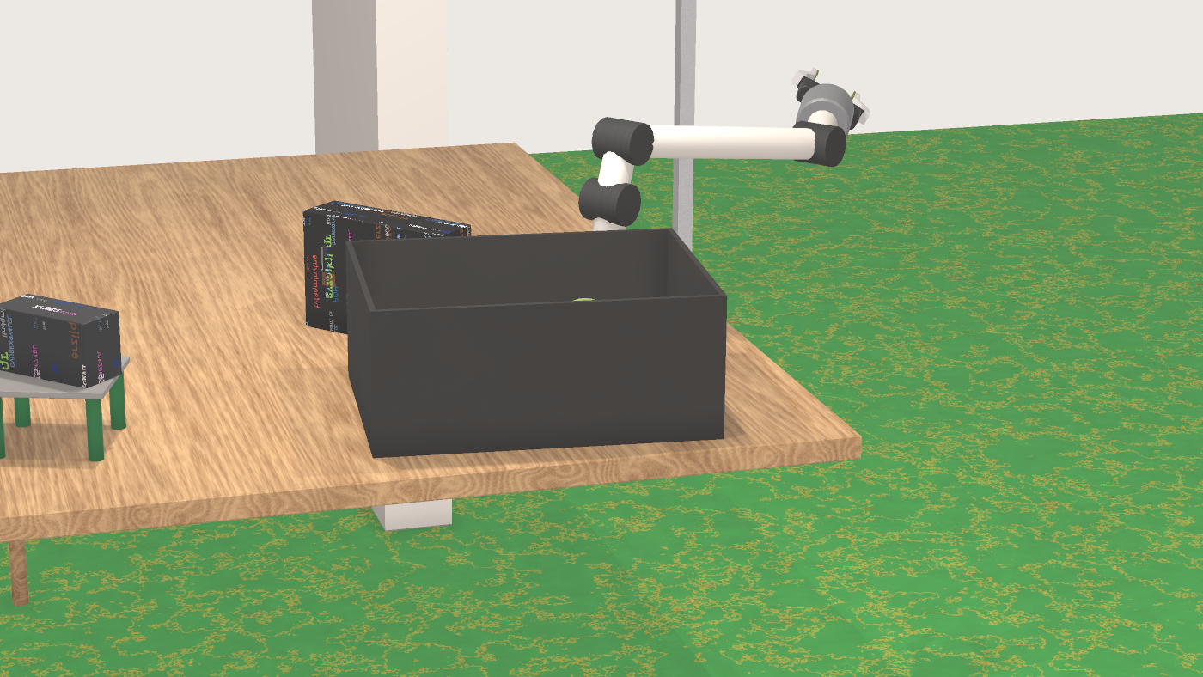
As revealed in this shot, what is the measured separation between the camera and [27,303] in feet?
9.670

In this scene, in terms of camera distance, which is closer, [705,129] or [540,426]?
[540,426]

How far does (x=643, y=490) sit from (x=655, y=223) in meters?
2.037

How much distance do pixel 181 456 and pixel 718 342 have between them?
61.2 cm

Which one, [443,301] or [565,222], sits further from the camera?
[565,222]

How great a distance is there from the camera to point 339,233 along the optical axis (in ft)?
10.949

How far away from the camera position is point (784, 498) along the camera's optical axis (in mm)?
5078

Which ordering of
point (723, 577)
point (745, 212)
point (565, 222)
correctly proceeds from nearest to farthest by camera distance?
point (565, 222) < point (723, 577) < point (745, 212)

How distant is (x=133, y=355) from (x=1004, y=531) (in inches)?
84.27

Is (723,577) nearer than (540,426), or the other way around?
(540,426)

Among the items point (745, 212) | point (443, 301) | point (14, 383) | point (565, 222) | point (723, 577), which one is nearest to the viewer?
point (14, 383)

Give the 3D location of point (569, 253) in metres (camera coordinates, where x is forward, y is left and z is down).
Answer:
(3.210, 0.039, -0.104)

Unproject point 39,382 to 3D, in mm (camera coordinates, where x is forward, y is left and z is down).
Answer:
(2916, 621, 49)

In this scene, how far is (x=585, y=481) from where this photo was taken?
2.934m

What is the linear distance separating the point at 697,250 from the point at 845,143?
3352mm

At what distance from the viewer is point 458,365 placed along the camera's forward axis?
9.570 ft

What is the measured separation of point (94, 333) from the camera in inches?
113.94

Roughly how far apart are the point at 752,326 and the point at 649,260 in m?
2.951

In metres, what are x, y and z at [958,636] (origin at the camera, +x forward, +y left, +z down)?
(4.457, -0.603, 0.503)

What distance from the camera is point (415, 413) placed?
2924 millimetres

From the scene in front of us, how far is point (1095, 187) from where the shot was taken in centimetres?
748.0

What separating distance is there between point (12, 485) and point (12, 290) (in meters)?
0.765

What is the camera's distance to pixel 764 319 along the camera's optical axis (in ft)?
20.410
